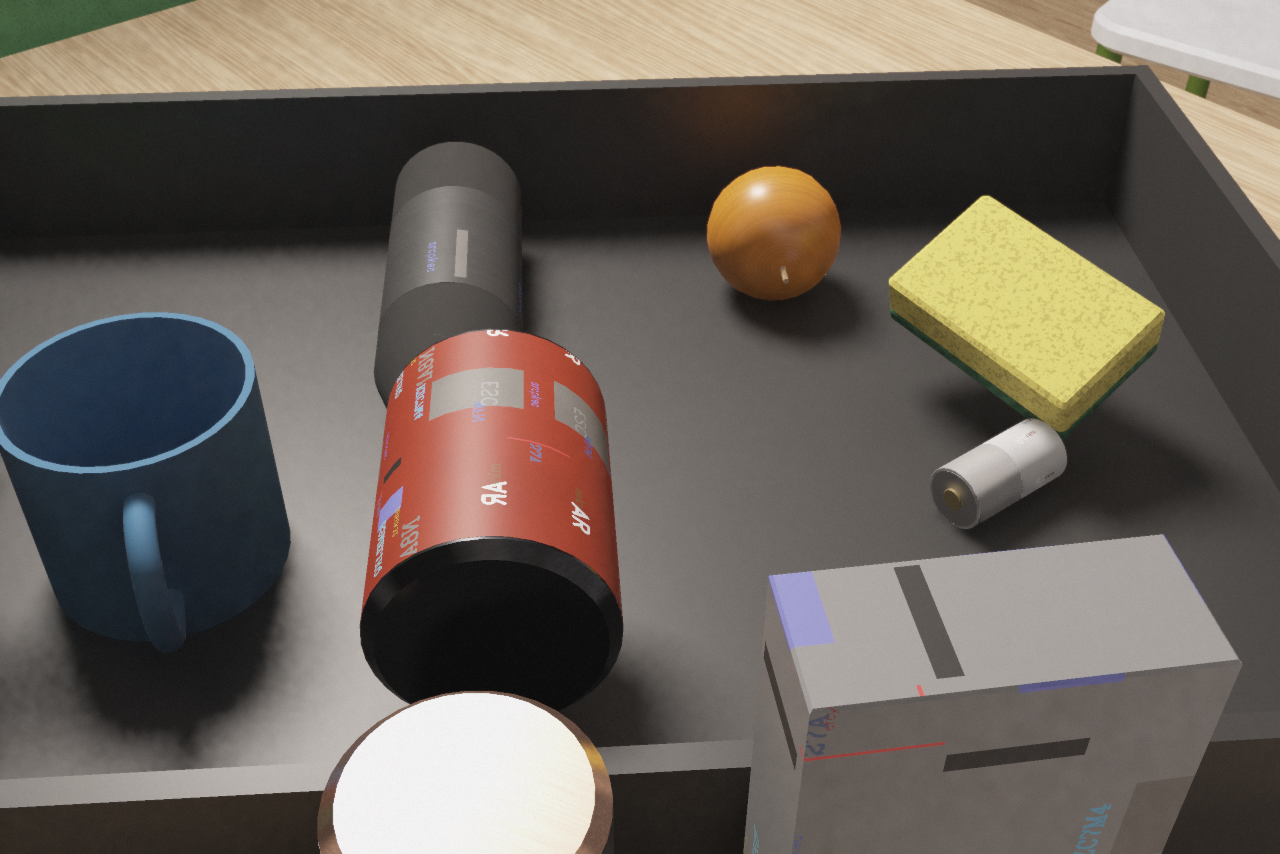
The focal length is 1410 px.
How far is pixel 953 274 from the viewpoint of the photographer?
0.578 metres

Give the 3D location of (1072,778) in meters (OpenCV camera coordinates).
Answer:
(0.095, 0.077, 0.309)

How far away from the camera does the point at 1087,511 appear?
55.8 centimetres

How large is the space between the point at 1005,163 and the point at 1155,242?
8.7 centimetres

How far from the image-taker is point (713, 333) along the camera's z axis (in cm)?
64.6

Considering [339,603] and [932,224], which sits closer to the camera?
[339,603]

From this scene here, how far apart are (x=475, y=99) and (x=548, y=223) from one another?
0.248ft

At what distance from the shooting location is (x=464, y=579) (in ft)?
1.246

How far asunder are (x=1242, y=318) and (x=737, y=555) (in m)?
0.240

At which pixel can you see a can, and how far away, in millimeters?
[493, 526], 381 millimeters

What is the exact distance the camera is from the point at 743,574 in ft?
1.741

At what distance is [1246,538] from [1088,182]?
247 millimetres

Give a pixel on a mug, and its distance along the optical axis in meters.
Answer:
(174, 495), 0.468 meters

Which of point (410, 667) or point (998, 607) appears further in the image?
point (410, 667)

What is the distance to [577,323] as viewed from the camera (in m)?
0.652

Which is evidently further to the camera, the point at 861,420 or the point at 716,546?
the point at 861,420

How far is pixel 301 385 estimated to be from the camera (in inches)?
24.25

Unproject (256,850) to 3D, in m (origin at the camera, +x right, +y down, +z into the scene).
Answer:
(-0.105, 0.116, 0.387)

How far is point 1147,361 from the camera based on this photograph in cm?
63.2
